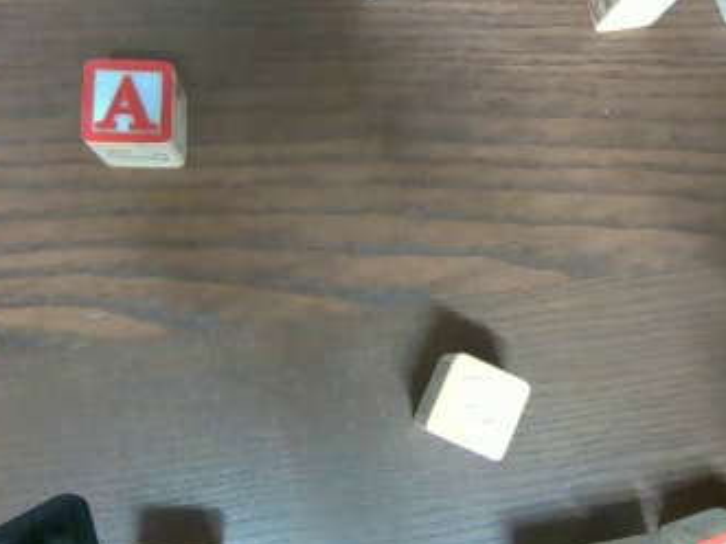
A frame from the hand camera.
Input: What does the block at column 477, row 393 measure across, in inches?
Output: I'd estimate 1.4 inches.
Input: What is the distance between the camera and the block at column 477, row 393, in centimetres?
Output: The block at column 477, row 393 sits about 25.7 centimetres away.
